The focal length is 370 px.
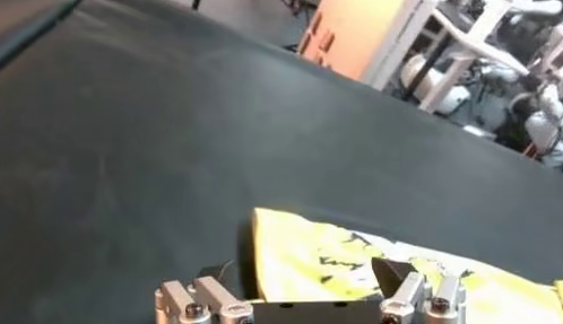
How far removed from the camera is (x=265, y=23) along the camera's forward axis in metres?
2.84

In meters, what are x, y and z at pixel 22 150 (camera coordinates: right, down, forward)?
(-0.185, -0.008, 0.268)

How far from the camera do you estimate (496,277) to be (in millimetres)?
353

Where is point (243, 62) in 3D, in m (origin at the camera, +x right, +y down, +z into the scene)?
(-0.050, -0.131, 0.501)

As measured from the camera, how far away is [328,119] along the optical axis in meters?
0.49

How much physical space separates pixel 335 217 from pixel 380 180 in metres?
0.11

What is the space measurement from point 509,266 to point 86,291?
441 mm

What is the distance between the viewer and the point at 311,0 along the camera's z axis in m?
3.54

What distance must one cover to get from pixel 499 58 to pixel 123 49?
1.41 m

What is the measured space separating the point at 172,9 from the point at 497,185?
550mm

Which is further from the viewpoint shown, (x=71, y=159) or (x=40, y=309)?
(x=71, y=159)

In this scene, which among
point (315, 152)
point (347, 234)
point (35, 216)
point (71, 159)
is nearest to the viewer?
point (35, 216)

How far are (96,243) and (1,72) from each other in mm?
182

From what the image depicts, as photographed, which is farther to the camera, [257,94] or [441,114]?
[441,114]

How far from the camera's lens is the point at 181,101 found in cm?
38.9

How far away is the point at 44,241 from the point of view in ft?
0.75

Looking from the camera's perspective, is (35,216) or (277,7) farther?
(277,7)

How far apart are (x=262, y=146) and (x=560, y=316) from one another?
13.52 inches

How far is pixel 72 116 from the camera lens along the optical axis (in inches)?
12.25

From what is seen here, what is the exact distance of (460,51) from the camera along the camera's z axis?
144.8 cm

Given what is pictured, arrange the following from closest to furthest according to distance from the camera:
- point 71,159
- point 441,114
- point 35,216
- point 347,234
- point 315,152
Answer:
point 35,216 → point 71,159 → point 347,234 → point 315,152 → point 441,114

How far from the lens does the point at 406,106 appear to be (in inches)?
25.16

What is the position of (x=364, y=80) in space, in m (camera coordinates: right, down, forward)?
(0.291, -0.283, 1.306)
